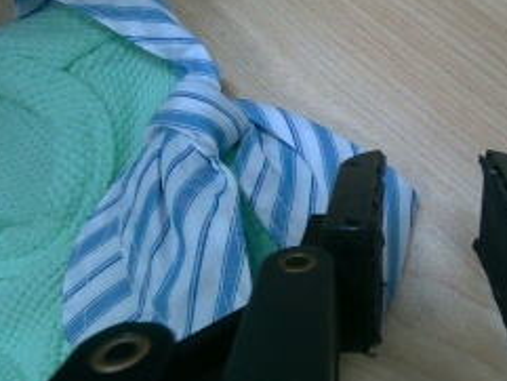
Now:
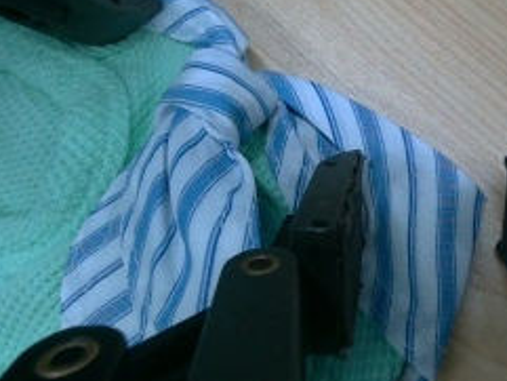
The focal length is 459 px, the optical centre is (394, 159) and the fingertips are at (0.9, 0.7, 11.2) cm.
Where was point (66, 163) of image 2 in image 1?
[62, 178]
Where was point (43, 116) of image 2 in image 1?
[39, 139]
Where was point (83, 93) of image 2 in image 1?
[71, 115]
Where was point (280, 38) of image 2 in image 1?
[248, 75]
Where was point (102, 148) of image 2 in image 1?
[92, 163]
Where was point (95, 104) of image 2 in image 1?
[82, 124]
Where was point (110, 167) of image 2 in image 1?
[101, 179]
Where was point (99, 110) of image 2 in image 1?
[87, 130]
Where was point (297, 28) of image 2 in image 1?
[262, 67]
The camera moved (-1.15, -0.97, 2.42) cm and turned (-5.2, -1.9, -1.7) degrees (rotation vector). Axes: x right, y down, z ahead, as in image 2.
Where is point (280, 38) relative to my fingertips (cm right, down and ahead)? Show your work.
Match in image 1: (248, 75)
Lens distortion: small, but the shift is too small to rely on once the turn is undone
Depth ~ 13.2 cm
Right of the camera = (x - centre x) * depth / focal length = (280 - 394) * 13.2 / 459 = -3.3 cm
Down from the camera = (y - centre y) * depth / focal length = (38 - 159) * 13.2 / 459 = -3.5 cm
From the fingertips = (right, down, depth) - fingertips = (-3.3, -3.5, 13.2) - (0.9, 0.7, 11.2) = (-4.2, -4.2, 2.0) cm
Would the fingertips close on that exact spot? no
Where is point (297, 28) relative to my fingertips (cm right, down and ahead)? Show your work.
Match in image 1: (262, 67)
Lens distortion: small
With the camera's turn undone = (262, 67) rotated by (5.2, 1.9, 1.7) degrees = (279, 20)
Disparity in x = 279 - 297 = -18 px
Pixels from centre = 279 - 394 = -115 px
Depth = (focal length * move right - pixels from centre * move ahead) / disparity = (459 * (-1.15) - (-115) * 2.42) / (-18) = (-527.85 - (-278.3)) / (-18) = -249.55 / (-18) = 13.9 cm
Right of the camera = (x - centre x) * depth / focal length = (297 - 394) * 13.9 / 459 = -2.9 cm
Down from the camera = (y - centre y) * depth / focal length = (28 - 159) * 13.9 / 459 = -4.0 cm
From the fingertips = (right, down, depth) - fingertips = (-2.9, -4.0, 13.9) - (0.9, 0.7, 11.2) = (-3.8, -4.7, 2.7) cm
Would the fingertips close on that exact spot? no
